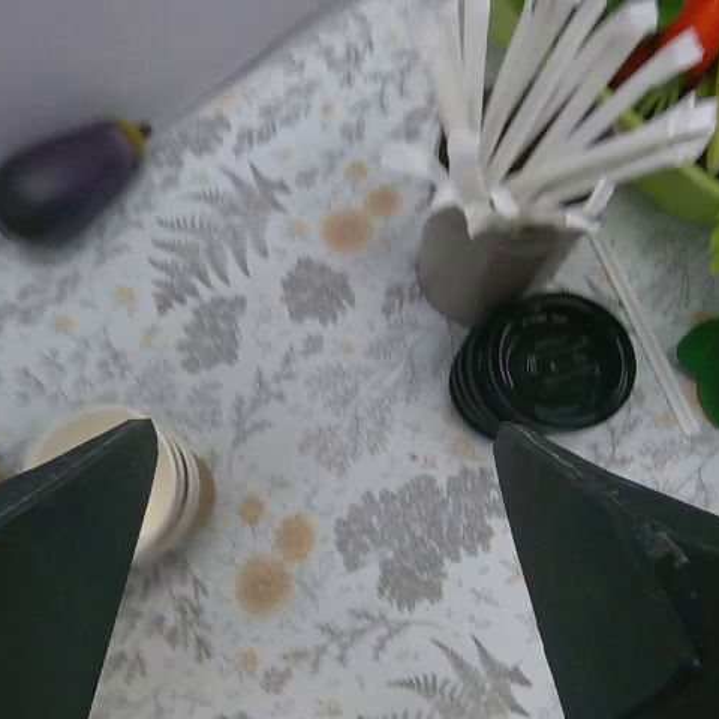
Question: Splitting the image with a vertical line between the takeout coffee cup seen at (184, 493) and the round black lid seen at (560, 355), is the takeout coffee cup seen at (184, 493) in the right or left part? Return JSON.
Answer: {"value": "left"}

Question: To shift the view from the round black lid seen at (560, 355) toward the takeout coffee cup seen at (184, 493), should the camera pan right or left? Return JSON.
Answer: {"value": "left"}

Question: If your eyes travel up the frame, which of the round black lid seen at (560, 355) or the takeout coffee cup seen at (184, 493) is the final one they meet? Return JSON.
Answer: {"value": "the round black lid"}

